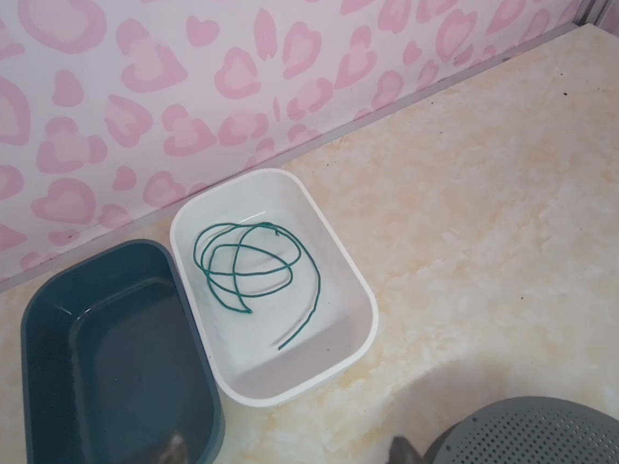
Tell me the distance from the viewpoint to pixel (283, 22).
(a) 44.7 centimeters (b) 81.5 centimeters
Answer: a
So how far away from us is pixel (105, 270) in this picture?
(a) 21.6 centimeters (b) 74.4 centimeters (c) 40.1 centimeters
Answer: c
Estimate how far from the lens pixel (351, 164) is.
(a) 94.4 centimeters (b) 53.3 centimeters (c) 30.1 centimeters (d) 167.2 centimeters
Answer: b
